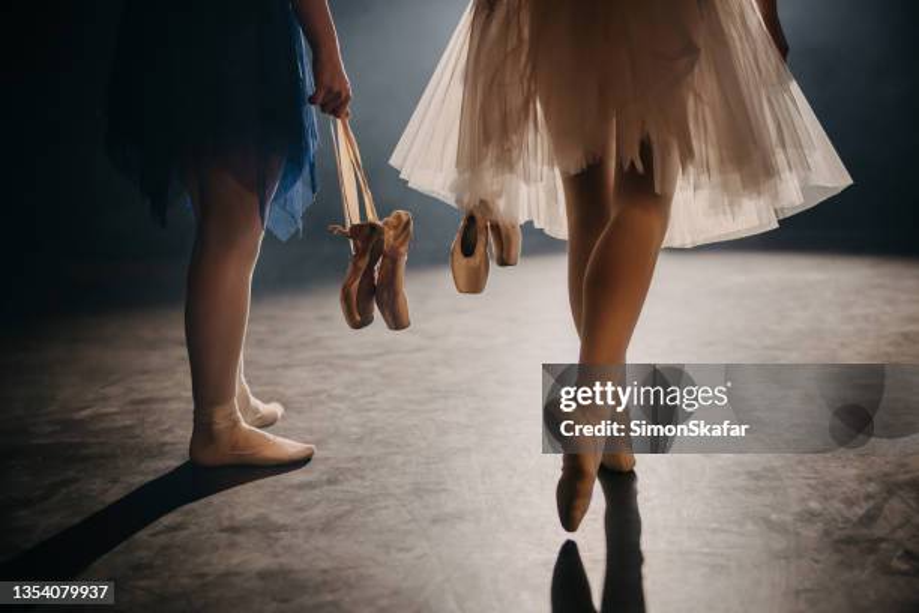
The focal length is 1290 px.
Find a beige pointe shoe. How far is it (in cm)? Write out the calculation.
Position in the image: (394, 271)
Endpoints: (392, 329), (397, 211)
Span in pixels = √((397 − 392)² + (329 − 211)²) = 118 px
True span ≈ 22.3 cm
Depth = focal length × true span ÷ span in pixels = 1290 × 22.3 ÷ 118 = 243.8 cm
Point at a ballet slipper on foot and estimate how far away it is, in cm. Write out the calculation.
Position in the image: (241, 442)
Endpoints: (192, 434), (311, 455)
Span in pixels = √((311 − 192)² + (455 − 434)²) = 121 px
True span ≈ 21.7 cm
Depth = focal length × true span ÷ span in pixels = 1290 × 21.7 ÷ 121 = 231.3 cm
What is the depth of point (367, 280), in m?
2.413
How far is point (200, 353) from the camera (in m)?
2.312
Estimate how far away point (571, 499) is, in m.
1.948
